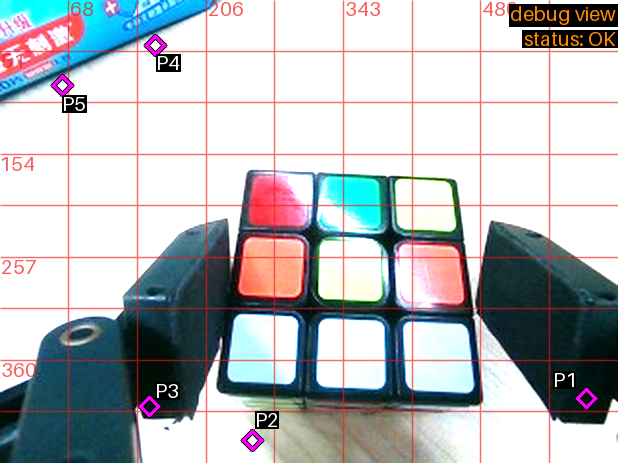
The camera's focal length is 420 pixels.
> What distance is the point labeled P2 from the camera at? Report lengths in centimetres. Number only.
13.3
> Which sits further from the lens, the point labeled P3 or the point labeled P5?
point labeled P5
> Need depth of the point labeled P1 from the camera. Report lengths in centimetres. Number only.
6.7
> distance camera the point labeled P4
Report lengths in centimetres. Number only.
21.0
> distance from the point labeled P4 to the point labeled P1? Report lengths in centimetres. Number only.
22.4
